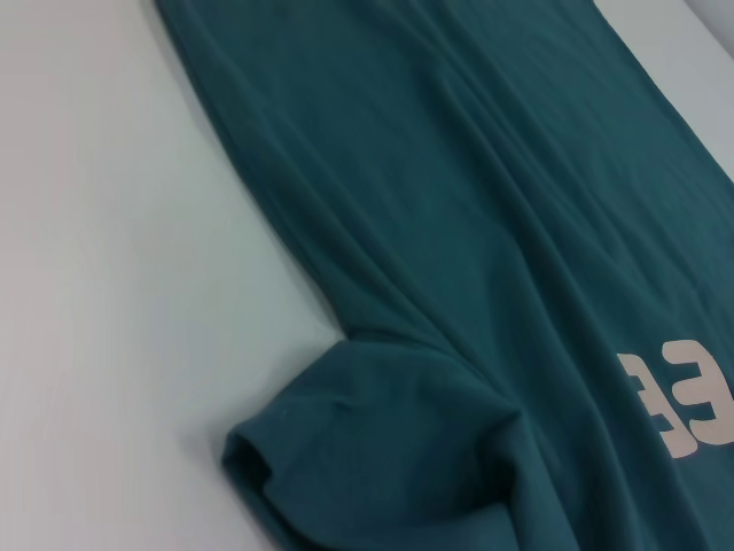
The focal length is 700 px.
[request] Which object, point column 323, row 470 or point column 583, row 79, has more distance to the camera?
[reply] Point column 583, row 79
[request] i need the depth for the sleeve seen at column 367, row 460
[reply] 22.4 cm
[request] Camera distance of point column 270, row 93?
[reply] 32.3 cm
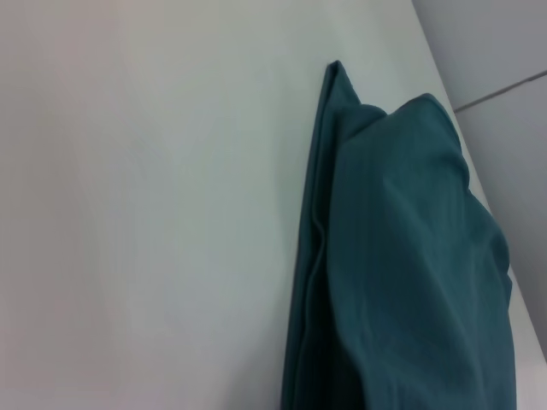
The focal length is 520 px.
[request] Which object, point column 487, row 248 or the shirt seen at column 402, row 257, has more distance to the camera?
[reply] Point column 487, row 248
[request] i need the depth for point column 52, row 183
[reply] 15.2 cm
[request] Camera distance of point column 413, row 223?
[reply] 26.6 cm
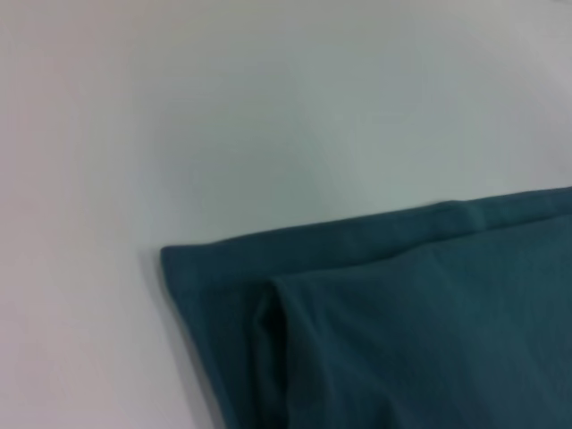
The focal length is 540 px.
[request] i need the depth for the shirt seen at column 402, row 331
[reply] 25.0 cm
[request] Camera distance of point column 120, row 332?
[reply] 20.6 cm
